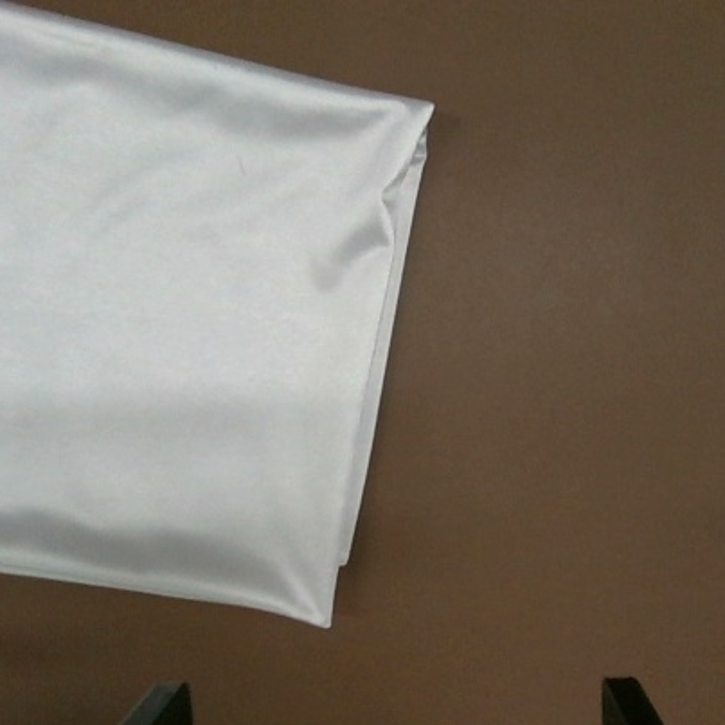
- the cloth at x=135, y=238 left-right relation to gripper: left
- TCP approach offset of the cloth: 30 cm
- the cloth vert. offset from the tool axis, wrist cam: up: 15 cm
